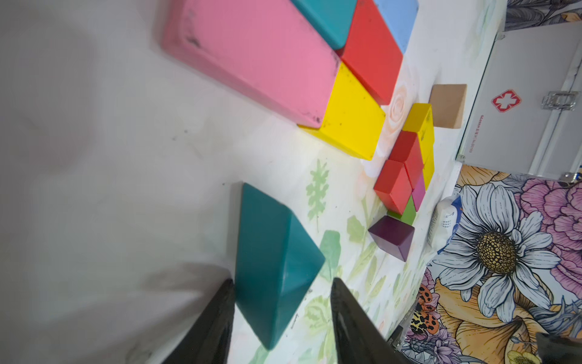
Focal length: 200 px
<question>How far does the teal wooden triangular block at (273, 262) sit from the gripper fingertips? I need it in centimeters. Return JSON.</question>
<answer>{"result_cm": 2.9}</answer>
